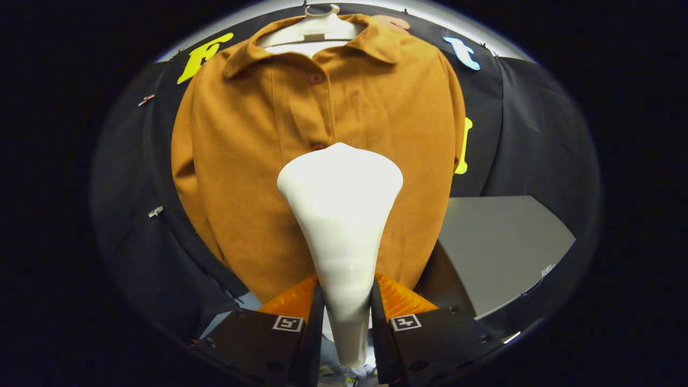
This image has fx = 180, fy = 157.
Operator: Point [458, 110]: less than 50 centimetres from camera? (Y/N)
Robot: Y
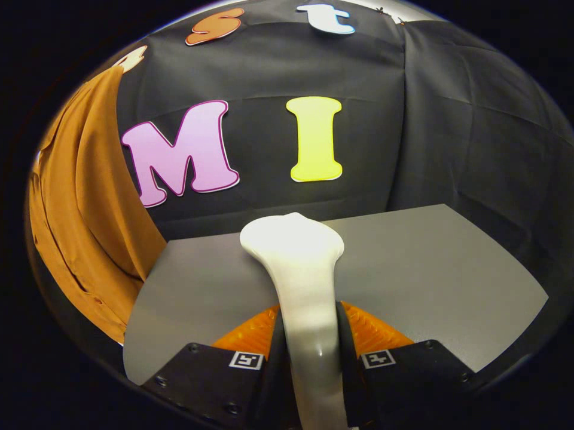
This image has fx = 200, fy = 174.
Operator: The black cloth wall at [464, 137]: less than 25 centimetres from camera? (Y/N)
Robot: N
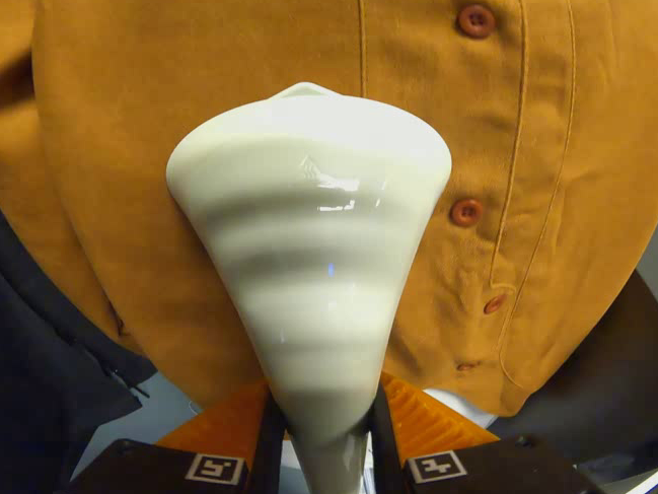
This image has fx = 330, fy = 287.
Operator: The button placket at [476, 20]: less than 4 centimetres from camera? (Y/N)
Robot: N
